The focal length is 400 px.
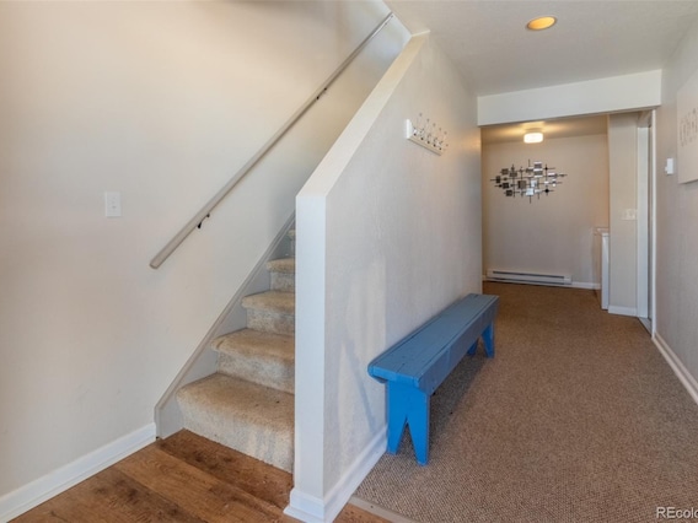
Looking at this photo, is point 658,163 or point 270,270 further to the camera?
point 658,163

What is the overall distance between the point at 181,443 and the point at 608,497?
1.85 metres

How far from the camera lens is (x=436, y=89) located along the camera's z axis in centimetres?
264

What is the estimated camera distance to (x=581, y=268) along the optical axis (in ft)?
20.5

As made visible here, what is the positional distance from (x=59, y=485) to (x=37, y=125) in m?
1.42

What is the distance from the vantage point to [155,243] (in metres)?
1.91

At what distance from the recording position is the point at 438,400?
93.9 inches

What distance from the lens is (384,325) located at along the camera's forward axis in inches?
73.9

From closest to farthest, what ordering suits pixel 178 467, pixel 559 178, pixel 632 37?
pixel 178 467, pixel 632 37, pixel 559 178

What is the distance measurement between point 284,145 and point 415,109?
987mm

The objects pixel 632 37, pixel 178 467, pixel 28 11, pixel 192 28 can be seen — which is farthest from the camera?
pixel 632 37

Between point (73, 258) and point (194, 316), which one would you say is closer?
point (73, 258)

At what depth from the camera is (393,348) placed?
6.32 feet

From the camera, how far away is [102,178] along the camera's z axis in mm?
1688

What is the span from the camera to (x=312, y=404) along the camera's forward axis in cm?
143

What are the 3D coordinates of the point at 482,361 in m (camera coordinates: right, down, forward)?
(1.01, 0.76, 3.02)

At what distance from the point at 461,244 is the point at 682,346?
1.59 metres

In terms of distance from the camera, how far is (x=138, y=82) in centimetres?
180

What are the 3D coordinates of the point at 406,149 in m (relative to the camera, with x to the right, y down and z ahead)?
(0.31, -0.61, 2.14)

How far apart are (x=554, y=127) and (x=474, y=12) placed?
3915mm

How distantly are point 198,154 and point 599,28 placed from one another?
251cm

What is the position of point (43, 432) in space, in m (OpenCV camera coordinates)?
(-1.20, 0.67, 1.53)
